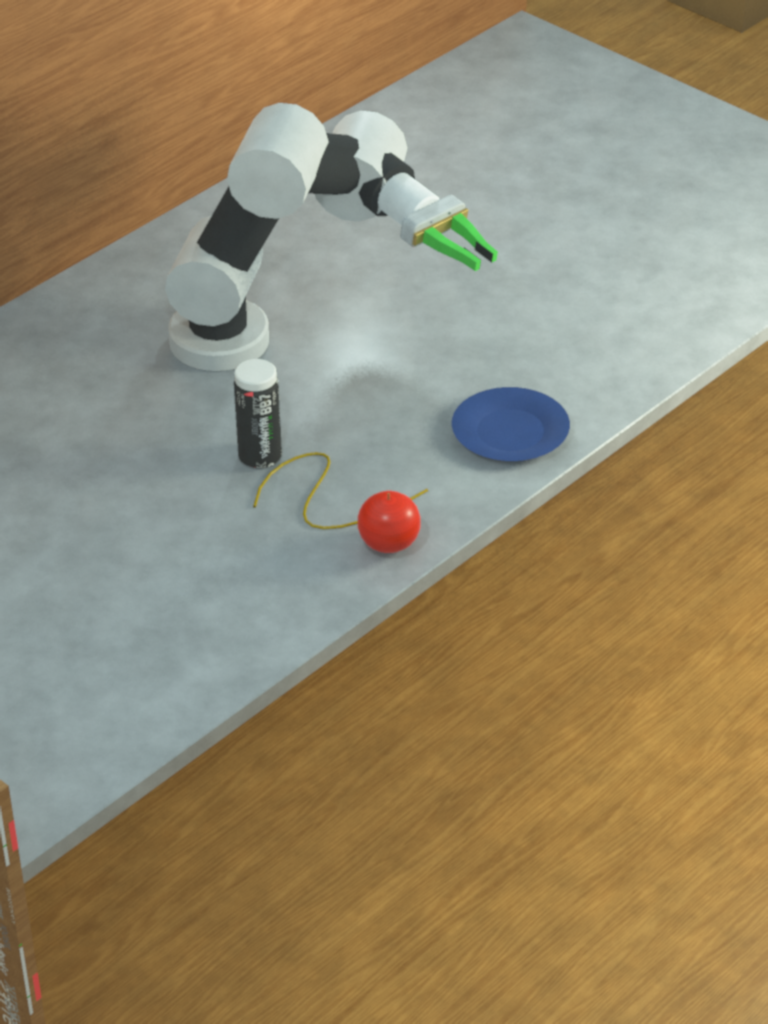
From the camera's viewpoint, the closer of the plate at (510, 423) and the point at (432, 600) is the plate at (510, 423).
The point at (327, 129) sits 13.8 ft from the camera.
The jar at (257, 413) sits 11.5 ft from the camera.
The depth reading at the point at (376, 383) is 12.1 ft.
